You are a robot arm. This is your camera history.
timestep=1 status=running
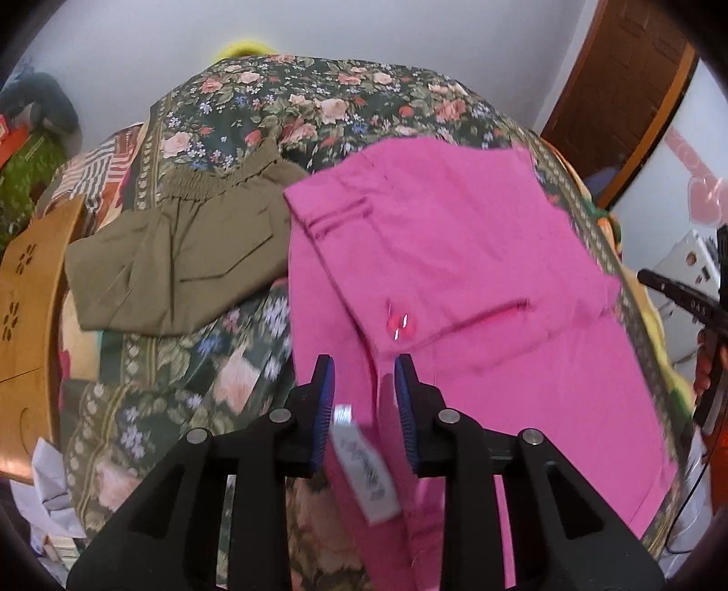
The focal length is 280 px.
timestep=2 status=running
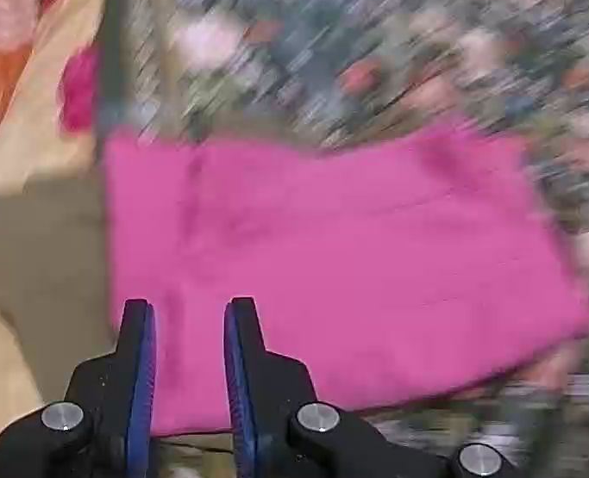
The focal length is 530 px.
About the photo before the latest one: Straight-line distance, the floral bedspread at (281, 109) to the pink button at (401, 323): 37.6 centimetres.
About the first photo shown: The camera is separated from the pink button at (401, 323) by 15.9 centimetres.
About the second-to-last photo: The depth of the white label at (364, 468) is 11.8 centimetres.
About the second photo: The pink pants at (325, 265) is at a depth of 28.0 centimetres.
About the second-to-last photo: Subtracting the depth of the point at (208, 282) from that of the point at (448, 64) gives 88.4 centimetres.
